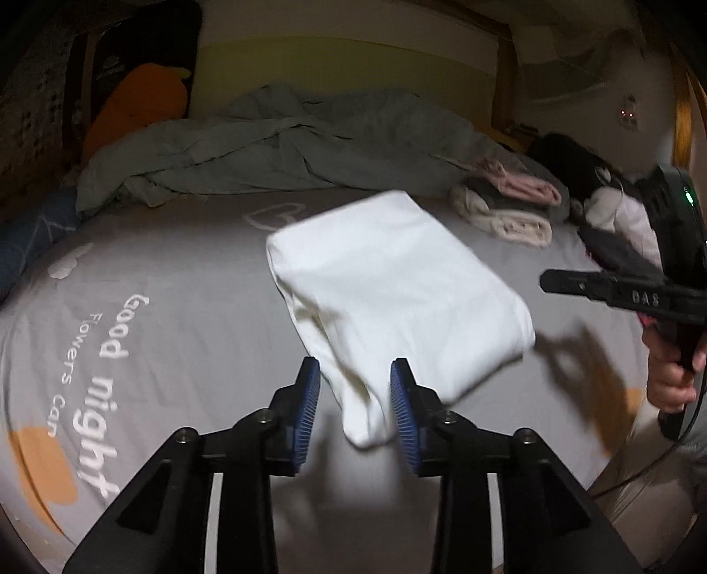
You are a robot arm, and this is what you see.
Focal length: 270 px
Q: Locate a rumpled grey-green duvet with one point.
A: (274,141)
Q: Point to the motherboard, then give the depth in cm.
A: I don't see the motherboard anywhere in the frame.
